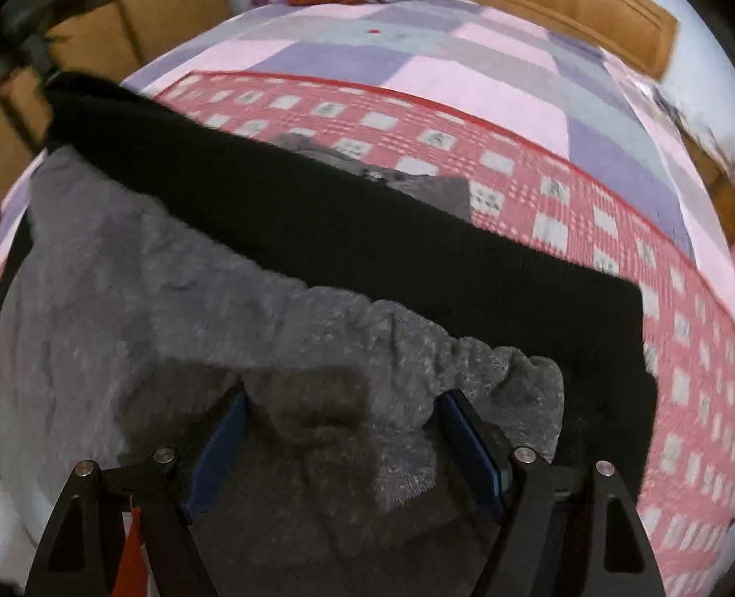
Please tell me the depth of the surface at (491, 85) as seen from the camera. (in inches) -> 15.7
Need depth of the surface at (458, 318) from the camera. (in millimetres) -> 143
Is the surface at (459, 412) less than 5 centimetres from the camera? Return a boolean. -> false
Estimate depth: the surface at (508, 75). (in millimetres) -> 433
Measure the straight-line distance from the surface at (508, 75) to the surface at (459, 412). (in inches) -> 25.0
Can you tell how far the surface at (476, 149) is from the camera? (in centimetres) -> 30.5
